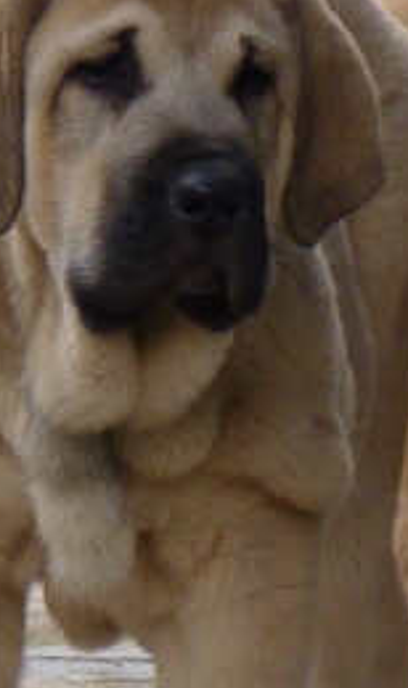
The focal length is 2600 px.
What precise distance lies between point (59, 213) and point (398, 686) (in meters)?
0.89

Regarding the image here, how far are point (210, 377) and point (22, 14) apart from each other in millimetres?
456

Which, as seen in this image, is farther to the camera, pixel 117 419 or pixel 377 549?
pixel 377 549

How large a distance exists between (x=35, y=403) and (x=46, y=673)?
1310mm

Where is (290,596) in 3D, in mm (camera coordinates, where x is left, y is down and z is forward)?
(-93, 274, 2811)

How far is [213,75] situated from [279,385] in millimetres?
356

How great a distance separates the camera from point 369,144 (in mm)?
3069

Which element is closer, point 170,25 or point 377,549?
point 170,25

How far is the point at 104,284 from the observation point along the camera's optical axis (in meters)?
2.81

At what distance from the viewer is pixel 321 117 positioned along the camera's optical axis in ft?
10.0

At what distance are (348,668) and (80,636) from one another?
0.49 metres

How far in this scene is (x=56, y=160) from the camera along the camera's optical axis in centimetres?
289

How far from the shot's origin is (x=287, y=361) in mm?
2958

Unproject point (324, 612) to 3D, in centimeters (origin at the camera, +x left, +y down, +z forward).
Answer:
(-16, 35, 336)

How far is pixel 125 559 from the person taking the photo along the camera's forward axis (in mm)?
2824

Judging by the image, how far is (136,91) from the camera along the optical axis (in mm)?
2846

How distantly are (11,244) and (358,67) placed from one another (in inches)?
18.8

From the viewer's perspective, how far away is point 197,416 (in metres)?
2.85

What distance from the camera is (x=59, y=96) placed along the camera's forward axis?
2891 millimetres

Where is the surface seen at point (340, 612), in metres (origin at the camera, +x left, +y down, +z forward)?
(-0.18, 0.35, 3.36)

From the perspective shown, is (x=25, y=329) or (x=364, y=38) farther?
(x=364, y=38)
